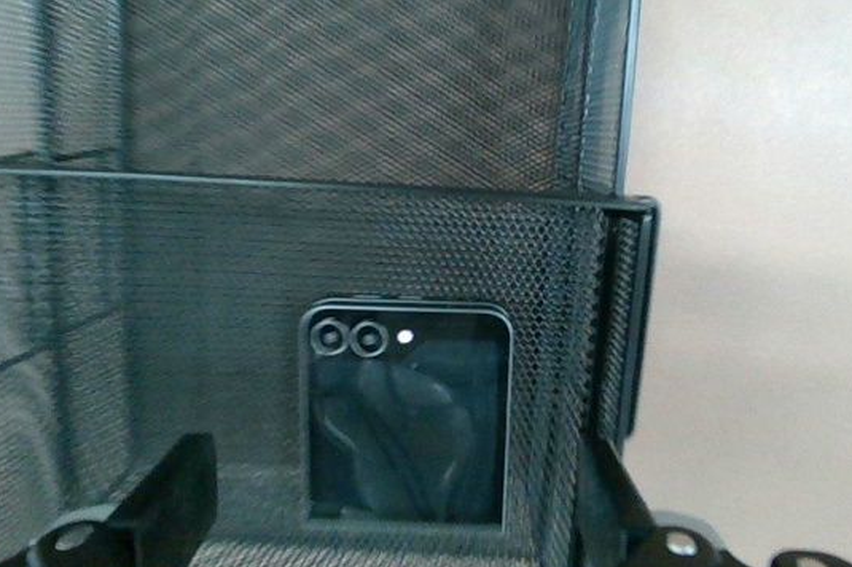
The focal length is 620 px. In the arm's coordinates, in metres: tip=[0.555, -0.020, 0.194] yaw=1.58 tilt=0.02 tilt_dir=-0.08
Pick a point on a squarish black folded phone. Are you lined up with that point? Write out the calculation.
Squarish black folded phone: pixel (405, 413)
Going straight down, the gripper lands at: (410, 384)
Gap right in the image ~ -0.002 m
Gap up in the image ~ -0.010 m
Image right, in the arm's axes = (cos(yaw), sin(yaw)) = (cos(1.58), sin(1.58)) = (-0.009, 1.000)
Image up, in the arm's axes = (-sin(yaw), cos(yaw)) = (-1.000, -0.009)
Move = gap right * image right + gap up * image up = -0.002 * (-0.009, 1.000) + (-0.010) * (-1.000, -0.009) = (0.010, -0.002) m
New position = tip + move = (0.555, -0.020) + (0.010, -0.002) = (0.565, -0.022) m
Length of the move = sqrt(0.010**2 + (-0.002)**2) = 0.010 m
Lined up (within 0.02 m)? 0.010 < 0.02, so yes
